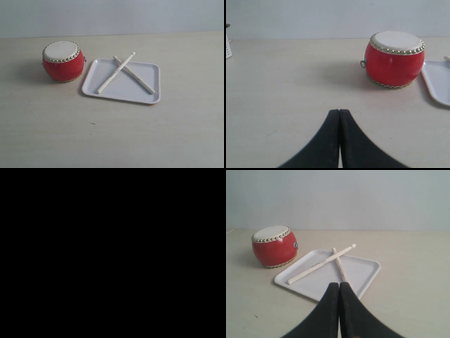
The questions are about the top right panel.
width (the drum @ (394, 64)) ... 0.133 meters
